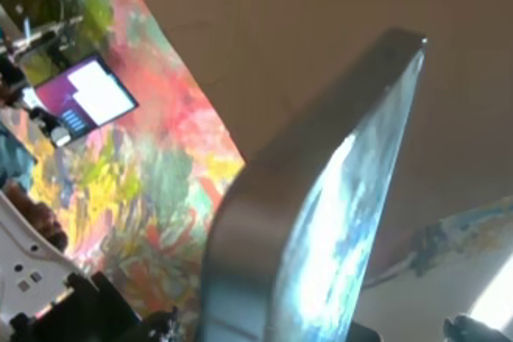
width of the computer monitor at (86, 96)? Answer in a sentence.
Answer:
It measures about 32.8 centimetres.
